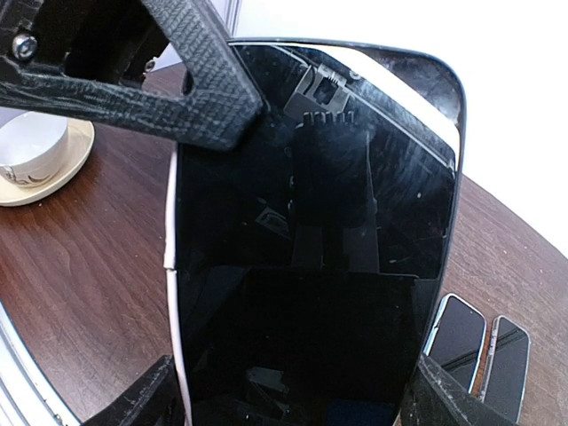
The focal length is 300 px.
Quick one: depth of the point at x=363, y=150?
The camera is 6.6 cm from the point at x=363, y=150.

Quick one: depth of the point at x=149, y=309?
The camera is 25.5 cm from the point at x=149, y=309.

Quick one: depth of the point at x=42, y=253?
The camera is 25.1 cm from the point at x=42, y=253.

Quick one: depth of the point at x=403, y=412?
The camera is 8.1 cm from the point at x=403, y=412.

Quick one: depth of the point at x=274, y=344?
The camera is 7.6 cm from the point at x=274, y=344.

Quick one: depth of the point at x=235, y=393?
The camera is 7.8 cm from the point at x=235, y=393.

